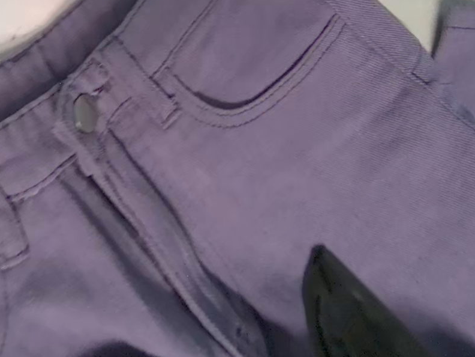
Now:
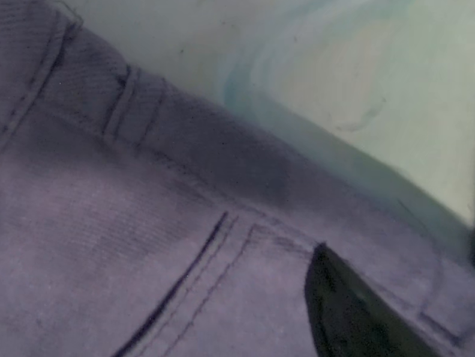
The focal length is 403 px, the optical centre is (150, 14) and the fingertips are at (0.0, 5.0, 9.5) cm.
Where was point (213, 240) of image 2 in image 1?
[327, 27]
